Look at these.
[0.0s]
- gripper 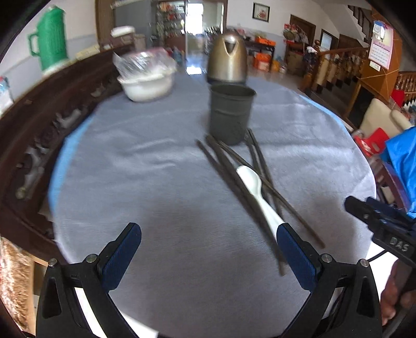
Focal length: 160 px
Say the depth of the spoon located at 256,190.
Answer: 225 mm
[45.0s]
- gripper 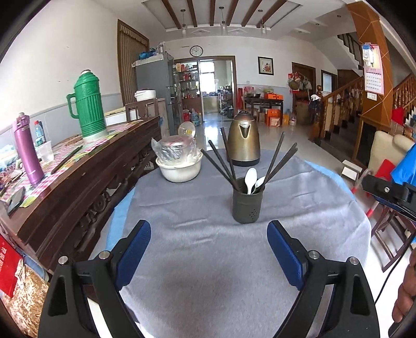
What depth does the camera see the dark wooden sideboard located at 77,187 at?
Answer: 318 mm
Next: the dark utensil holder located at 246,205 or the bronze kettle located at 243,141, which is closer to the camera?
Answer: the dark utensil holder
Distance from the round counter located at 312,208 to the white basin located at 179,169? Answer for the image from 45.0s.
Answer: 462 mm
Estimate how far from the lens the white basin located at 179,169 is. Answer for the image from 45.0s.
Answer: 554 mm
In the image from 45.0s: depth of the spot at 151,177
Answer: 645 mm
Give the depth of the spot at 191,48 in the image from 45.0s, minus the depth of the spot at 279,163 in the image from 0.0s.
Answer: 3086 mm
